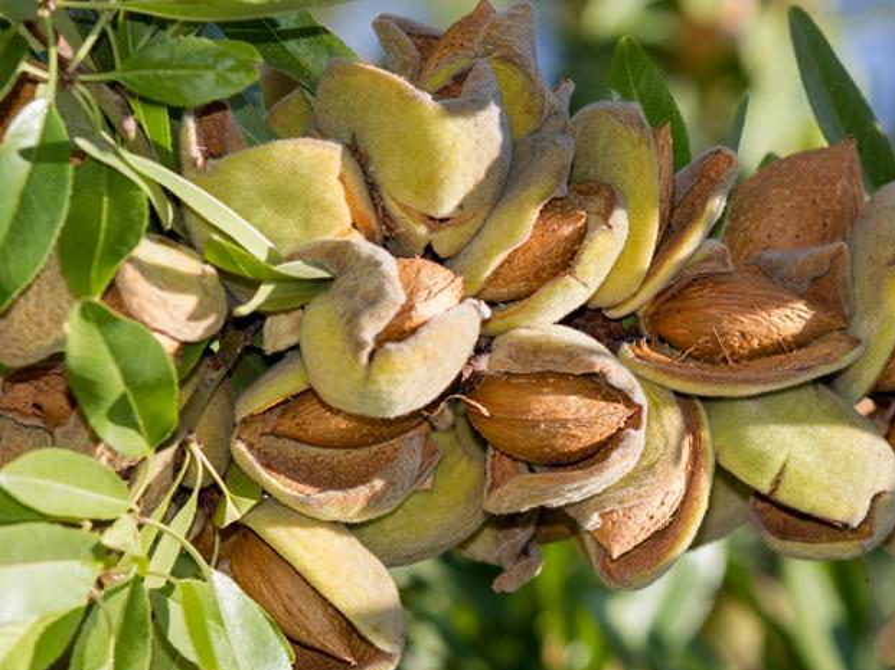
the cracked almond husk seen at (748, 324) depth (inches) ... 16.3
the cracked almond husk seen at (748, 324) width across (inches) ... 1.0
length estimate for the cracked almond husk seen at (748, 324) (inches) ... 1.6
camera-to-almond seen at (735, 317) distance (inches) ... 16.3
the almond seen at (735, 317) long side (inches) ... 1.4
